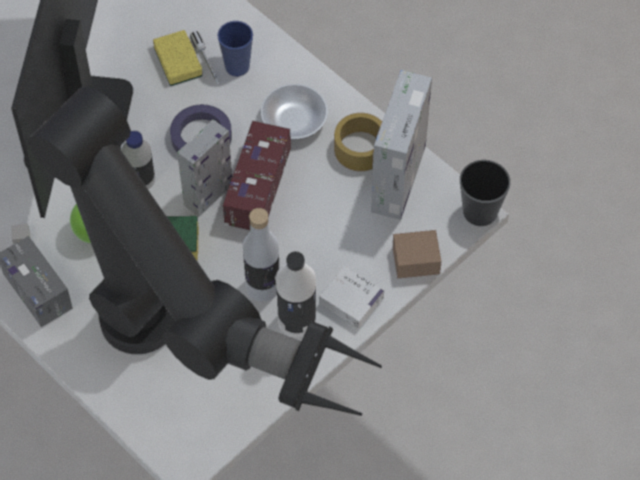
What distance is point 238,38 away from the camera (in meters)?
3.142

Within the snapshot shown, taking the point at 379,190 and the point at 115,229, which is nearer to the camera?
the point at 115,229

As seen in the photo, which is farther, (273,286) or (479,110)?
(479,110)

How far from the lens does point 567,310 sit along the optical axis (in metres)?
3.786

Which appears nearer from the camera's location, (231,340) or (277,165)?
(231,340)

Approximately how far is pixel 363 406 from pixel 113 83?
3.149ft

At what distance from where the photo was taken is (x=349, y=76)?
411.9 cm

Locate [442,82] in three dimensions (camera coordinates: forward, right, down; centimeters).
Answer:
(410.9, 29.7, -38.2)

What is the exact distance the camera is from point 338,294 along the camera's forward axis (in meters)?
2.893

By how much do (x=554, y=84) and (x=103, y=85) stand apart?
53.98 inches

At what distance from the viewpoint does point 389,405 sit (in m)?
3.665

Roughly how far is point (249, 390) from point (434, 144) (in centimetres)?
133.7

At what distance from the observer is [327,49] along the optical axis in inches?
163.82

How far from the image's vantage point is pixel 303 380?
8.079ft

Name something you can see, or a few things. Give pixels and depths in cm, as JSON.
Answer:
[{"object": "bottle", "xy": [295, 295], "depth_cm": 275.6}, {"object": "bowl", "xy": [295, 109], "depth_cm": 312.0}]

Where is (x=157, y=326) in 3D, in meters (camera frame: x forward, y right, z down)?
(2.852, -0.273, 0.146)

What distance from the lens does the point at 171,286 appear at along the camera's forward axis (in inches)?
97.29

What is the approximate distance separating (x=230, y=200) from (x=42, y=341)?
0.403m
